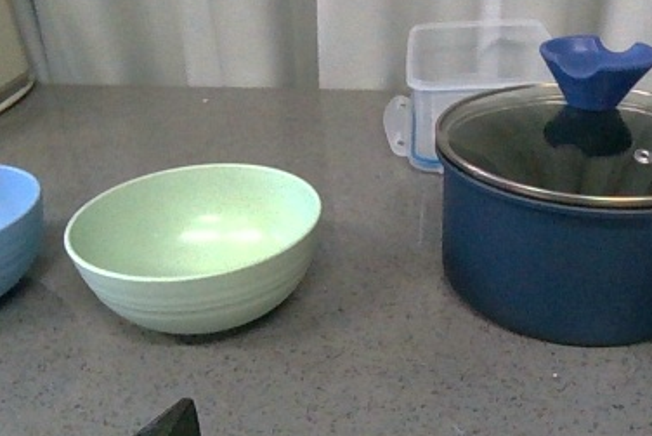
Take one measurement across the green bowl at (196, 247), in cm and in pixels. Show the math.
Physical span ≈ 12.6 cm
Opposite edges: (66, 248), (314, 248)
Span in the image = 314 - 66 = 248 px
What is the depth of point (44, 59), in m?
0.773
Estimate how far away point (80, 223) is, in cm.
37.4
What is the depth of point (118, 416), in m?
0.324
